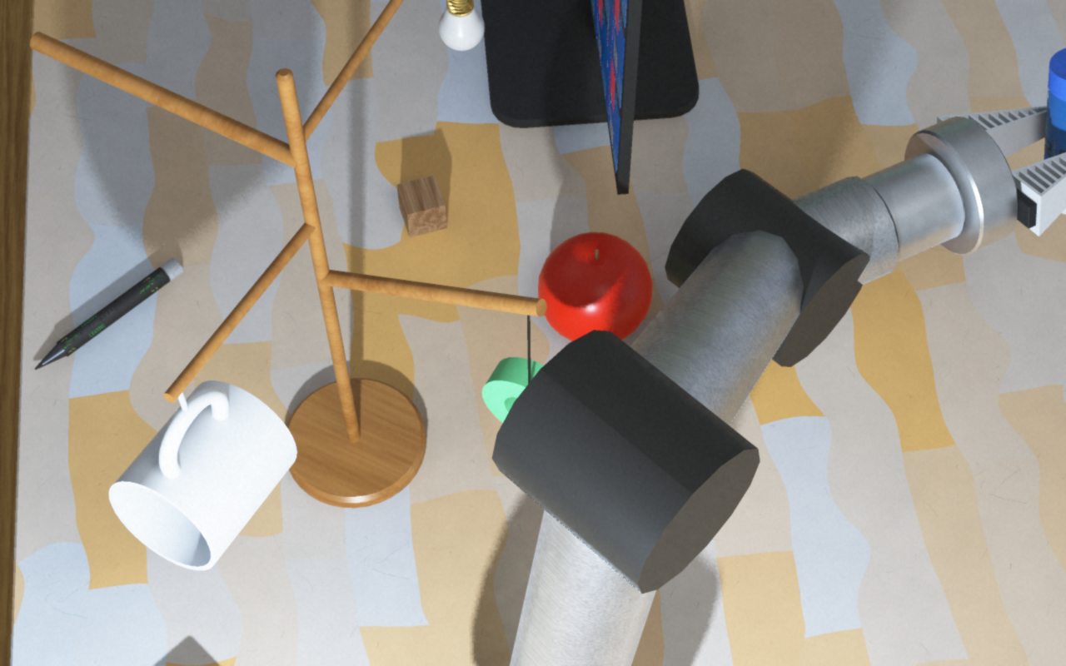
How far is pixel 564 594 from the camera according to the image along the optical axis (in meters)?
0.807

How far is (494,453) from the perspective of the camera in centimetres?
76.4

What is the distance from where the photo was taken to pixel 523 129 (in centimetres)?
138.0

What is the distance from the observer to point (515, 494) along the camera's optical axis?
1.205 meters

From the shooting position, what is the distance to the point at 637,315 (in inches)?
48.37

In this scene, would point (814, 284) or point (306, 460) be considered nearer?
point (814, 284)

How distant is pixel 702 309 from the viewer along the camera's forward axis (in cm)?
85.6

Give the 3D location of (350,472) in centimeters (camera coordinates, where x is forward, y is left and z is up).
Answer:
(119.9, 12.8, -9.7)

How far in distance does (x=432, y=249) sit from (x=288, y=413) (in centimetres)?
17.5

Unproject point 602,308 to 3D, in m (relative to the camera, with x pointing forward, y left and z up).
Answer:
(1.212, -0.049, 0.017)

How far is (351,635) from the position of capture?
1.149 m

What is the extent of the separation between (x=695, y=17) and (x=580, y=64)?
4.57 inches

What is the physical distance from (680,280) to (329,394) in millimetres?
335

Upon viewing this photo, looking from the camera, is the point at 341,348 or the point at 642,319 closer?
the point at 341,348

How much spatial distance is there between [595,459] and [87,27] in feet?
2.865

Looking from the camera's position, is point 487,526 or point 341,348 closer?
point 341,348

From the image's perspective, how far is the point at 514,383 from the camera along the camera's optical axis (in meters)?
1.033
